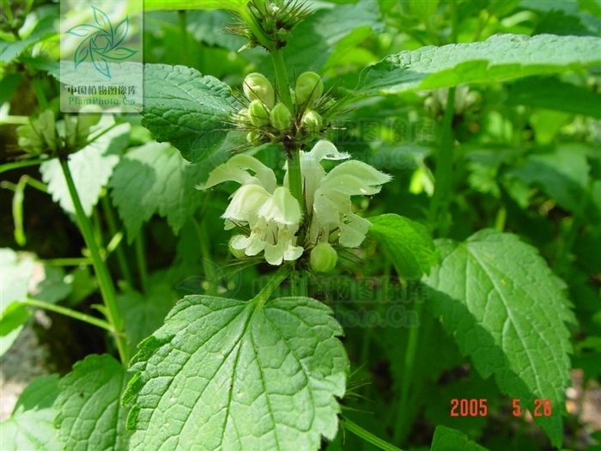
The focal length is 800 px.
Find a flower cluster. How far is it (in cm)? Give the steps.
Location: (284, 210)
Endpoints: (224, 212), (389, 179)
Apparent size = sqrt((389 - 224)^2 + (212 - 179)^2) = 168 px
True size: about 4.3 cm
Depth = focal length * true size / apparent size = 800 * 4.3 / 168 = 20.5 cm
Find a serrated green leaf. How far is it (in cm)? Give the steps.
Location: (239, 376)
Endpoints: (124, 397), (347, 359)
Apparent size = sqrt((347 - 124)^2 + (397 - 359)^2) = 226 px
True size: about 5.3 cm
Depth = focal length * true size / apparent size = 800 * 5.3 / 226 = 18.8 cm
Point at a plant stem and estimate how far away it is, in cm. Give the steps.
Location: (98, 268)
Endpoints: (63, 158), (125, 364)
Apparent size = sqrt((125 - 63)^2 + (364 - 158)^2) = 215 px
True size: about 6.8 cm
Depth = focal length * true size / apparent size = 800 * 6.8 / 215 = 25.3 cm
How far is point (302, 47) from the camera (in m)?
0.288
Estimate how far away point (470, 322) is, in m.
0.235
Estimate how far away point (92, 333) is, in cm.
36.7
